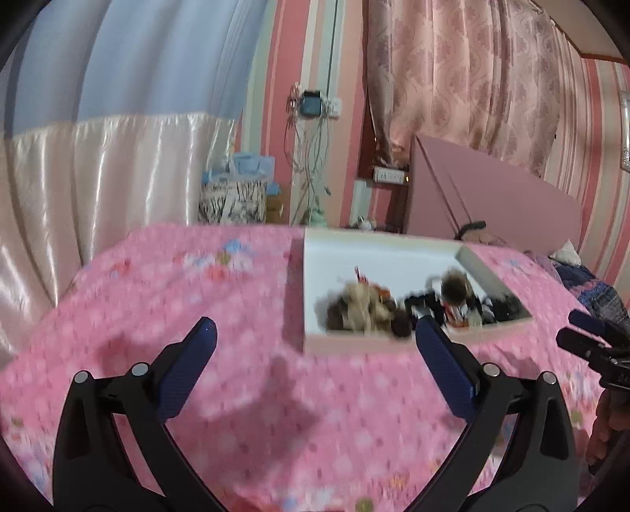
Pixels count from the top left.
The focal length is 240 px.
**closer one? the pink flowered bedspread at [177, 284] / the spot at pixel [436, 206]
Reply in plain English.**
The pink flowered bedspread at [177, 284] is nearer.

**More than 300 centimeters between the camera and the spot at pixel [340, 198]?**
nope

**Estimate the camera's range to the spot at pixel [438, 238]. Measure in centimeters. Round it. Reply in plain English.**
Roughly 107 centimeters.

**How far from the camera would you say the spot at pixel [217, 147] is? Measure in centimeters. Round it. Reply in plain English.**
95 centimeters.

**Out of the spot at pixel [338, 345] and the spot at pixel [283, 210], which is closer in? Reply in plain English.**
It's the spot at pixel [338, 345].

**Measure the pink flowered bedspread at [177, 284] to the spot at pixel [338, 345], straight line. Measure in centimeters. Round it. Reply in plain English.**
Around 21 centimeters.

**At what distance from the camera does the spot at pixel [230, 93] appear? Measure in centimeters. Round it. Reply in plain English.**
Estimated at 83 centimeters.

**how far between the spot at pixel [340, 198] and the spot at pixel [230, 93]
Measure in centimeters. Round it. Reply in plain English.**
Somewhere around 70 centimeters.

